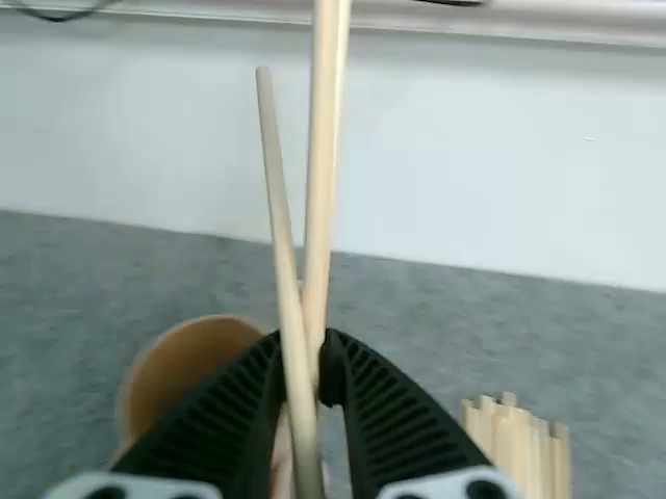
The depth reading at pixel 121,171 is 47 cm.
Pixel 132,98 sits 41 cm from the camera.
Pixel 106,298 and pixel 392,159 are 30 cm apart.
